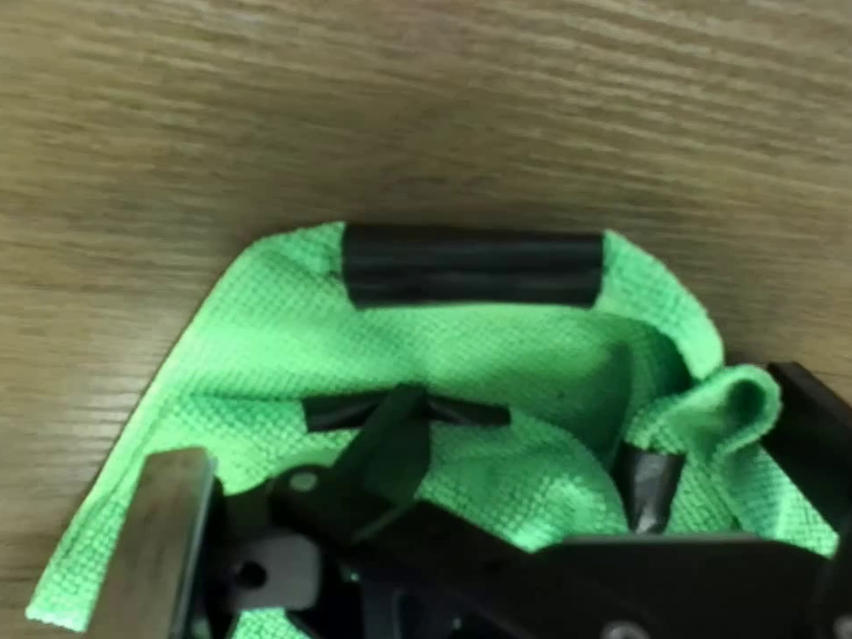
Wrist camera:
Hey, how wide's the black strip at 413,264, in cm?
About 1.4 cm

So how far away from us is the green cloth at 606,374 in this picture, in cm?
About 15.1 cm

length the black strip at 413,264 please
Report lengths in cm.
About 5.0 cm

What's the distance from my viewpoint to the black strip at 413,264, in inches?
About 5.0 in

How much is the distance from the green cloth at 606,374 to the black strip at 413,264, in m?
About 0.054 m

